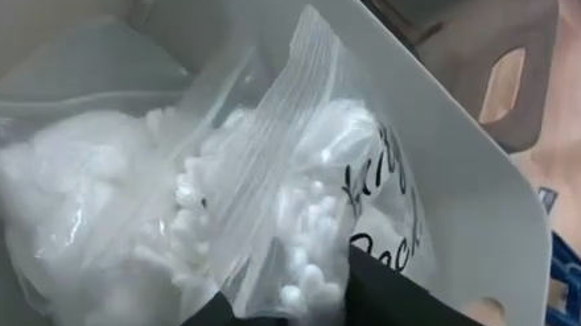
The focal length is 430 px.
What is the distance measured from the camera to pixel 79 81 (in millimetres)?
162

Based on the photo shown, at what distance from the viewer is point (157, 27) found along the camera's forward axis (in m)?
0.181

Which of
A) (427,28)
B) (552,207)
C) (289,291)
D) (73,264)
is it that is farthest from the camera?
(552,207)

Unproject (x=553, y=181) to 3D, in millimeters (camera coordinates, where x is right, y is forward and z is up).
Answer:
(205, 341, -15)

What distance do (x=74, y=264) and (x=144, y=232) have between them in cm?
2.1

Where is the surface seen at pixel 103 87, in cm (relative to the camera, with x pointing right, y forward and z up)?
(-7.4, 16.6, 3.0)

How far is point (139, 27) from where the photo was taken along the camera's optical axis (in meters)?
0.180

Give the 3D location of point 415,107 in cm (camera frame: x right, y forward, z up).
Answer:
(4.6, 16.3, 2.1)

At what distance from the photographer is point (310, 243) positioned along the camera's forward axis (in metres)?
0.091

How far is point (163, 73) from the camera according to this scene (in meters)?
0.183

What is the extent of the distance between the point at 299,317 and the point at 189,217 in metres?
0.040

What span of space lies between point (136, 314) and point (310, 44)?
0.088 metres

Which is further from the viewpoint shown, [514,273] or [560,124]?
[560,124]

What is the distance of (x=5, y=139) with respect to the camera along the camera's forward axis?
0.136 meters

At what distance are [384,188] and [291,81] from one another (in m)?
0.039

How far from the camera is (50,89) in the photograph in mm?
155

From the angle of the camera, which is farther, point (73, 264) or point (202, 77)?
point (202, 77)

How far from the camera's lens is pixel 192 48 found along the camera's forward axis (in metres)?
0.181

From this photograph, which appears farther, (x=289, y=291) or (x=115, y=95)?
(x=115, y=95)

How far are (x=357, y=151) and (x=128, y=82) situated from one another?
0.357 feet

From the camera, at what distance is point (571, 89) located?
0.413 m

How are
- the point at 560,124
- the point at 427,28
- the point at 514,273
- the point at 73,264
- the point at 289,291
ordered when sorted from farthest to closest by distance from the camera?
the point at 560,124 > the point at 427,28 > the point at 514,273 > the point at 73,264 > the point at 289,291
